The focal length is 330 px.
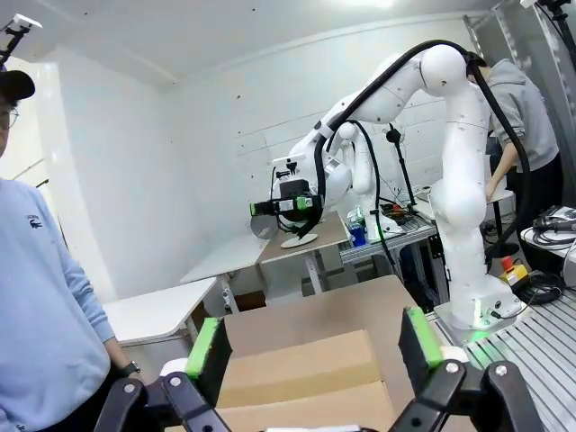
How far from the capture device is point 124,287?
1.87 m

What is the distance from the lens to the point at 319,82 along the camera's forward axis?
2.96 meters

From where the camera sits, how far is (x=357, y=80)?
2.92 meters

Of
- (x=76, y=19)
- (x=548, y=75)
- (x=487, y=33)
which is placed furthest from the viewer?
(x=487, y=33)

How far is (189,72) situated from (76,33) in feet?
4.67

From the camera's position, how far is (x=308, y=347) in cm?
50.6

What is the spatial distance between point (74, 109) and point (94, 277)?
1.10m

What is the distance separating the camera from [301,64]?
293.3 cm

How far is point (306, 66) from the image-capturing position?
9.628ft

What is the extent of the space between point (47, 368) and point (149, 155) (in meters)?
2.49

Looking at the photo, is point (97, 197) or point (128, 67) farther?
point (128, 67)

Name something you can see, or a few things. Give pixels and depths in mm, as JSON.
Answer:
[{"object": "box", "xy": [305, 377], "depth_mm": 428}]

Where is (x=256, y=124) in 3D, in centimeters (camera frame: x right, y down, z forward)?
(-31.3, -94.0, 308.6)

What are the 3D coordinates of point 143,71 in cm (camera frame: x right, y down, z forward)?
(-132.9, -137.3, 258.6)

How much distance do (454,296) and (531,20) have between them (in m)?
2.68

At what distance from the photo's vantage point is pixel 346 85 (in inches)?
115.91

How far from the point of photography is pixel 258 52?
2.94 meters

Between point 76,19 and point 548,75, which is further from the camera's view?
point 548,75
